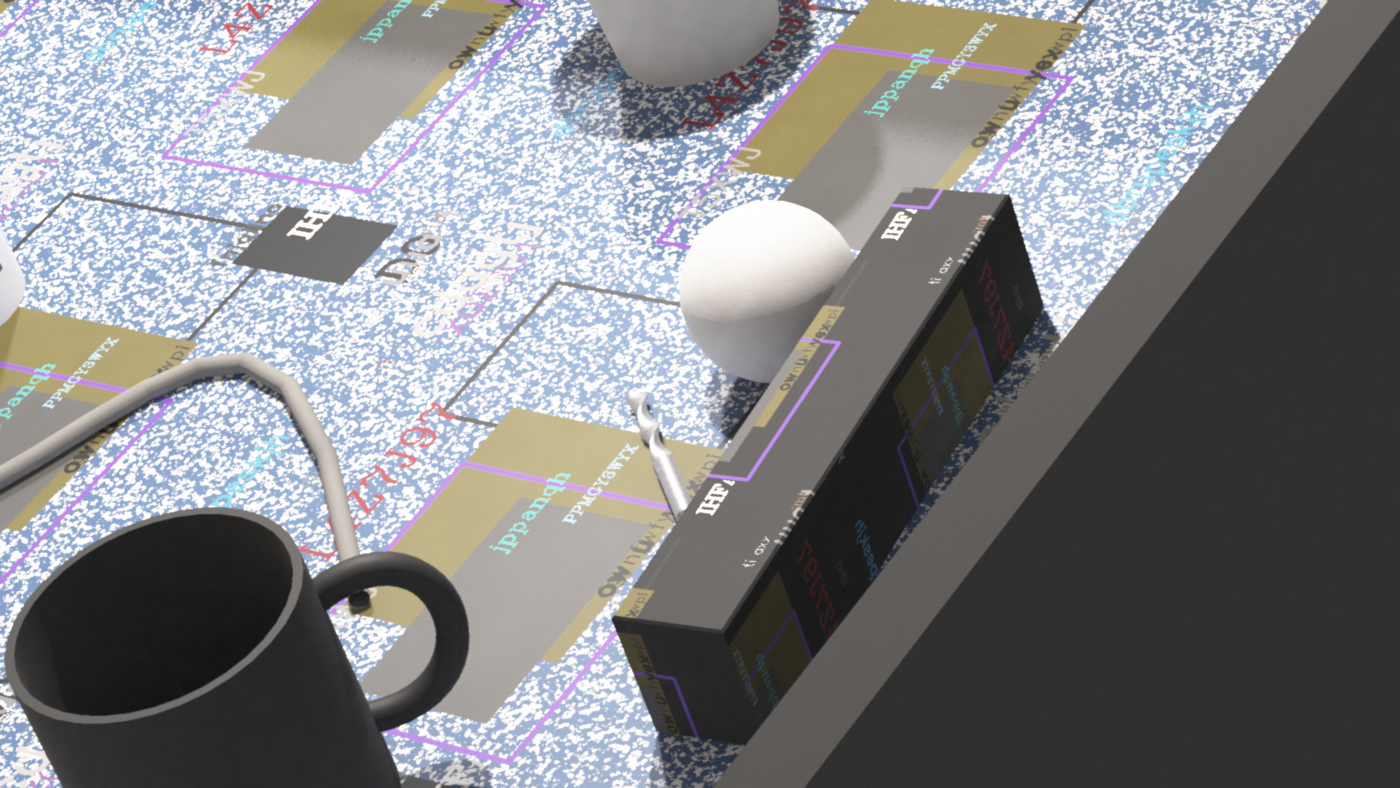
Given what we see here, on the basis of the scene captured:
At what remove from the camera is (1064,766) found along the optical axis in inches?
40.84

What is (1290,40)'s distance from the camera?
1.498 metres

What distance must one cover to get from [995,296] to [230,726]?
0.285 meters

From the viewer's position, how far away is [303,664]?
1.275m

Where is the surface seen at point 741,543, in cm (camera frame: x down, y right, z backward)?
(4.3, 1.2, -130.1)

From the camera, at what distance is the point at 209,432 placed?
4.927ft

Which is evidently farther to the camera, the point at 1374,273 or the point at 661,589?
the point at 661,589

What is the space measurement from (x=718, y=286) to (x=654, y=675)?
15.1cm

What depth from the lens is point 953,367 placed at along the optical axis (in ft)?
4.512

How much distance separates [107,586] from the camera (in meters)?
1.327

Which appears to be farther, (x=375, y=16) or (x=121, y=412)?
(x=375, y=16)

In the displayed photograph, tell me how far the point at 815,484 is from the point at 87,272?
38.5 centimetres

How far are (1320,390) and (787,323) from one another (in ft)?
1.037

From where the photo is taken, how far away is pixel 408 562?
1299mm

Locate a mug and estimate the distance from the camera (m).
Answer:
[193,627], 1.345 m

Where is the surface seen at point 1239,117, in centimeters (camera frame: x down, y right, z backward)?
(-6.6, 13.0, -109.4)

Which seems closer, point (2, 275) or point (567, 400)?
point (567, 400)

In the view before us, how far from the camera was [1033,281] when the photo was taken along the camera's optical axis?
141.5 centimetres
